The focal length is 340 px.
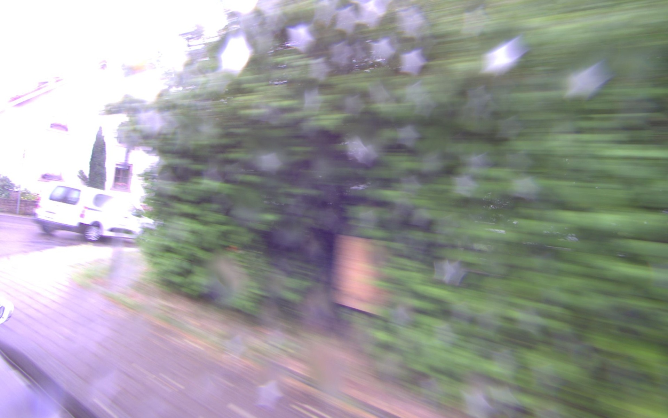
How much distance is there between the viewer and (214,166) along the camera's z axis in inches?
156

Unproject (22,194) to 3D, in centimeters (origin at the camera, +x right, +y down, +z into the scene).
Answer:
(-1625, -117, 1780)

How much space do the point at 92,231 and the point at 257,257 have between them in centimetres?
1087

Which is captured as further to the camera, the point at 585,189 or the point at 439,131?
the point at 439,131

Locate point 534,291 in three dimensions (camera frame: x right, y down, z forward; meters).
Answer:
(1.32, 0.46, 2.28)

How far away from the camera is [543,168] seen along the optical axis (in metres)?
2.26

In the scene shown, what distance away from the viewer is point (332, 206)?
13.6ft

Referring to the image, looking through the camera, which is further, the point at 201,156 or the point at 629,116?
the point at 201,156

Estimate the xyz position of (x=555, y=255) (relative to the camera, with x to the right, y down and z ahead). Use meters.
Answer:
(1.56, 0.25, 2.44)

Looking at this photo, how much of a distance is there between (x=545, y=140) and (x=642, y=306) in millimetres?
1113

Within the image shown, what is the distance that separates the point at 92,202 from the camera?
1157 cm

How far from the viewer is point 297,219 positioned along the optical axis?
12.4 ft

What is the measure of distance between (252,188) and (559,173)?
2885 mm

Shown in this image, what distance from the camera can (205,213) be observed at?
394cm

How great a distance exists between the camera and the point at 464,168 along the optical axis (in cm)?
288

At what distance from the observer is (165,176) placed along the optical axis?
4295 mm

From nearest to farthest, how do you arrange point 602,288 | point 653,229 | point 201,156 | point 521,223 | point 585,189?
point 653,229 < point 602,288 < point 585,189 < point 521,223 < point 201,156

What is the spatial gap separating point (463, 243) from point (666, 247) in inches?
46.7

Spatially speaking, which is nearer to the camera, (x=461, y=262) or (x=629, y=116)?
(x=629, y=116)

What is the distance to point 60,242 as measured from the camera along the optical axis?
1045 centimetres

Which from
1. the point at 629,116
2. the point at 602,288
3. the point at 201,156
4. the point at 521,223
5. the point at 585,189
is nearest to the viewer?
the point at 629,116

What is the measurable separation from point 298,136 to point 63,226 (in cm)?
1143

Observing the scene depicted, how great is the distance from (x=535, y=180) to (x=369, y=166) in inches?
64.5
